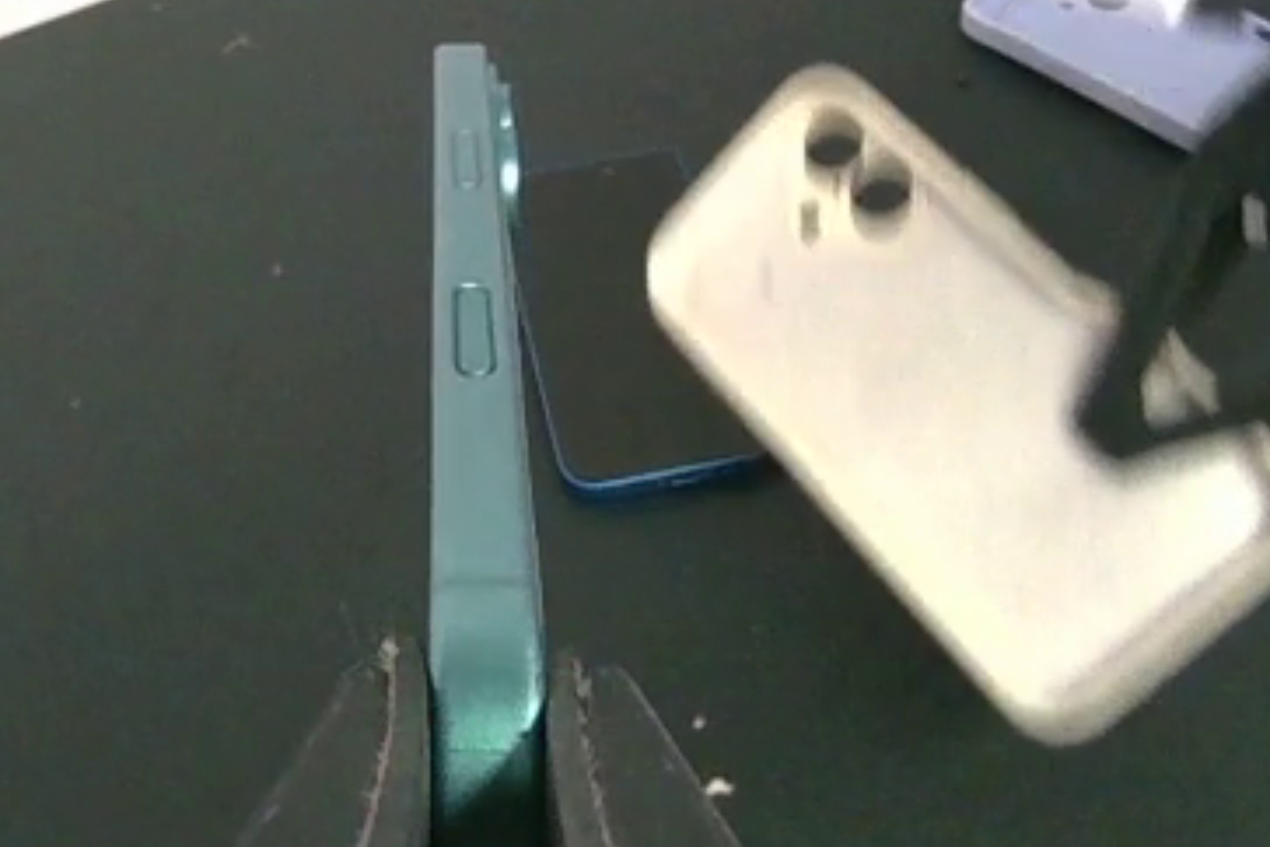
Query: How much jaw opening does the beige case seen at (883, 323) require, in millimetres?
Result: About 78 millimetres, judging by the image.
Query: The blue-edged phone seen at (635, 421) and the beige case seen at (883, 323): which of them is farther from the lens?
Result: The blue-edged phone is farther.
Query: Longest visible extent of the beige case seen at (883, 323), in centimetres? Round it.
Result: Maybe 16 centimetres.
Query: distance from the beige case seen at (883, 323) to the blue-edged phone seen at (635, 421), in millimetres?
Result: 106 millimetres or so.
